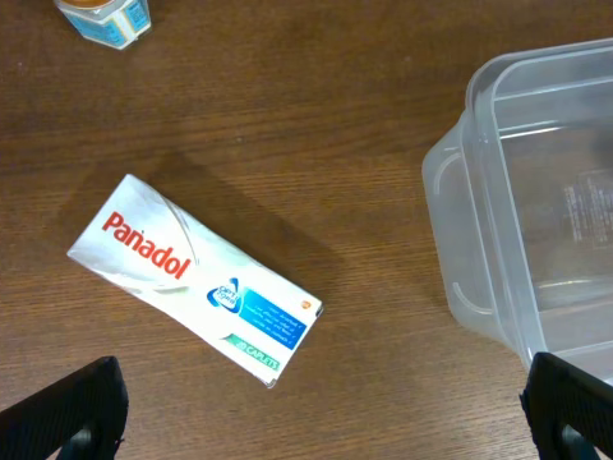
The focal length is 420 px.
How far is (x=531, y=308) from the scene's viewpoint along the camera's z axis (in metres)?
0.14

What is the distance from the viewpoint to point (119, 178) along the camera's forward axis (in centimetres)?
24.2

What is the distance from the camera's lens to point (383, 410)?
0.773 feet

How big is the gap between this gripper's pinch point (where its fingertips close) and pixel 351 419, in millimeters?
159

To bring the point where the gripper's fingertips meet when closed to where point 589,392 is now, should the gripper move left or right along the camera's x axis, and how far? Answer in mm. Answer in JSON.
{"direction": "right", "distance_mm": 46}

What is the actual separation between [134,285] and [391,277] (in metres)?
0.14

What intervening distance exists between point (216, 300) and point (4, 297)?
12.2 cm

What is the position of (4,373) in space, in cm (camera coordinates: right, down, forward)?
(-16.0, 7.7, 22.8)

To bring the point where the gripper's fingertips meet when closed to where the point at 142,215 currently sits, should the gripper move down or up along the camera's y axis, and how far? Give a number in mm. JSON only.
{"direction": "up", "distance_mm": 41}

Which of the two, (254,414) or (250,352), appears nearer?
(250,352)

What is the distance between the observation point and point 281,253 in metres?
0.24

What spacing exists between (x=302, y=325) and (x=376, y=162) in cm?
10.7

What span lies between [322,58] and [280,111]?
0.143 ft

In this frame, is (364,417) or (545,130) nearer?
(364,417)

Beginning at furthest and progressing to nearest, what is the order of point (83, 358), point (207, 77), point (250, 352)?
point (207, 77), point (83, 358), point (250, 352)

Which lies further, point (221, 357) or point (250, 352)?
point (221, 357)

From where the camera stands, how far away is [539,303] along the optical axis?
0.806 feet

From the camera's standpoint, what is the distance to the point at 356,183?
0.815ft

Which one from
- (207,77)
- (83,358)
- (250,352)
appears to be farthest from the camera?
(207,77)

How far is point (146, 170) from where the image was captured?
24.3 cm

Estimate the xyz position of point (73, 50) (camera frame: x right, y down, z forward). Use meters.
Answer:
(-0.136, -0.105, 0.248)

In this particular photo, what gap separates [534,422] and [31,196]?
0.26 m

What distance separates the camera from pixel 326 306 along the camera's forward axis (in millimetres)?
240

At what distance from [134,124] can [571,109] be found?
9.89 inches

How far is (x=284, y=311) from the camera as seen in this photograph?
0.681 ft

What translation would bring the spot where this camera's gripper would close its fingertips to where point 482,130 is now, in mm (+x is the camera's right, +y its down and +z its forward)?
(61, -71, 55)

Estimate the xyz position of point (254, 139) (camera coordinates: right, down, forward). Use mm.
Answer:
(-30, -53, 248)
